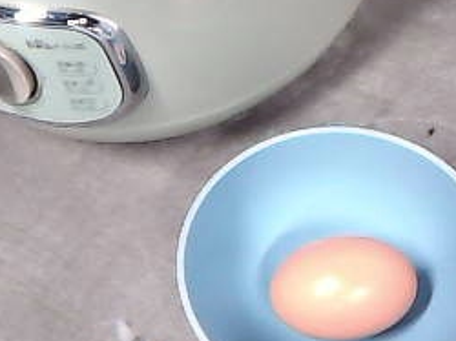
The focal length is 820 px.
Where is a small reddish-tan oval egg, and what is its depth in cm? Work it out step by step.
Position in the image: (343, 287)
Endpoints: (270, 289), (418, 289)
Span in the image = 418 - 270 = 148 px
Physical span ≈ 5.9 cm
Depth = focal length · physical span / span in the image = 820 · 5.9 / 148 = 32.7 cm
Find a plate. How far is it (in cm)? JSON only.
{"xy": [230, 298], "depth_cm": 35.3}
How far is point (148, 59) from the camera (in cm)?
34.7
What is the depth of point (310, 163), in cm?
35.8
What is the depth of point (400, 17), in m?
0.434
